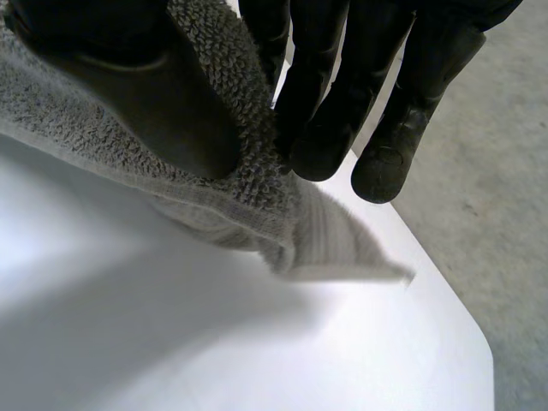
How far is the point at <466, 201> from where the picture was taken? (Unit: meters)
I'd estimate 0.587 m.
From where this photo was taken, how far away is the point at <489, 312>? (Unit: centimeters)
It's 60.7 cm away.
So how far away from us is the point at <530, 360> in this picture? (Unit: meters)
Around 0.586 m.
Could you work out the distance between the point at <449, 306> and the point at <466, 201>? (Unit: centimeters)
About 18.6 cm, straight-line.
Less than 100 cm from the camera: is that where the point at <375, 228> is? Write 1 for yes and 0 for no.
1
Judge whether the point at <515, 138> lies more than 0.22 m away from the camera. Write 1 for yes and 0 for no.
1
